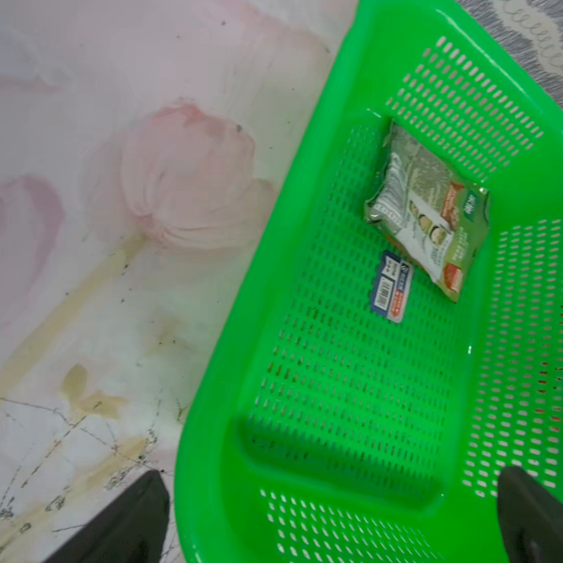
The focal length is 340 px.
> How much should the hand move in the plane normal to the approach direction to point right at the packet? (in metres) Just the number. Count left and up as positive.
[-0.092, 0.007]
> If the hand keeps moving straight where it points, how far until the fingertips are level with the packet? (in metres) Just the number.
0.262
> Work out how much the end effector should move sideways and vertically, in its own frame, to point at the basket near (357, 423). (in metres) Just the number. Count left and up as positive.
[-0.020, -0.119]
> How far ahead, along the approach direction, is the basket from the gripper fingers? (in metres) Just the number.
0.135
